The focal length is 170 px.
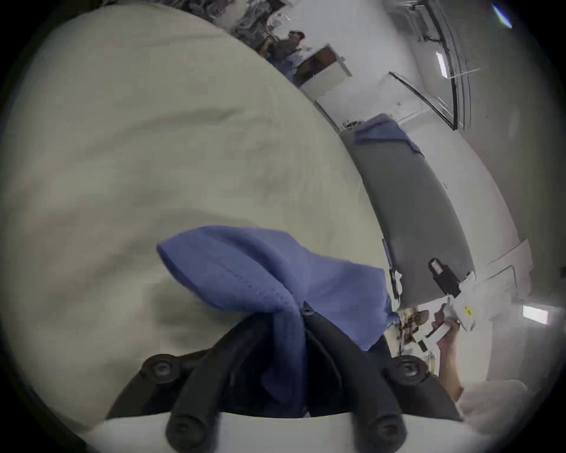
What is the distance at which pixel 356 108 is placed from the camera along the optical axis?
19.892ft

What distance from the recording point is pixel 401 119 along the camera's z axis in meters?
5.269

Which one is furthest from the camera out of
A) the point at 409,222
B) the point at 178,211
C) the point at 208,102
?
the point at 409,222

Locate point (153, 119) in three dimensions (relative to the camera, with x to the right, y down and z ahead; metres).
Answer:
(-0.146, -0.121, 0.126)

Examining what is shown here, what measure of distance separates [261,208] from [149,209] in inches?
5.27

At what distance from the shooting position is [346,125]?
568.1cm

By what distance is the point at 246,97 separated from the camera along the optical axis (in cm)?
30.1

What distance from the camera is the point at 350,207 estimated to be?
0.550 metres

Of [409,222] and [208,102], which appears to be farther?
[409,222]

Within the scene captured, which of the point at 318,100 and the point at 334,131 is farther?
the point at 318,100

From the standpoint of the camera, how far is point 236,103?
262 millimetres

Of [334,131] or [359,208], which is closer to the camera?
[359,208]

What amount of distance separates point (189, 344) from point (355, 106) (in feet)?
28.898

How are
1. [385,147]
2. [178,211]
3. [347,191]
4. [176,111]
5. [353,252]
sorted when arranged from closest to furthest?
[178,211], [176,111], [353,252], [347,191], [385,147]

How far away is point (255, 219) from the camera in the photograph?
19.9 centimetres

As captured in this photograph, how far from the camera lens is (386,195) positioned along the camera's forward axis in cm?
96.0

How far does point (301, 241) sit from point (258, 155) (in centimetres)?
15.2

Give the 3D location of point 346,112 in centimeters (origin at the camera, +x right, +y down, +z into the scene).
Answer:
(294.0, -534.7, 628.7)

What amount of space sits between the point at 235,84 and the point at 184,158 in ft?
0.977

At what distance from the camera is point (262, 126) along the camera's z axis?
0.985 feet

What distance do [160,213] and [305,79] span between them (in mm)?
7605

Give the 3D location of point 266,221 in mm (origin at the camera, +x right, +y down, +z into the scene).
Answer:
(-21, -6, 213)

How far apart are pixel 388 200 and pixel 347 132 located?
2.575 feet
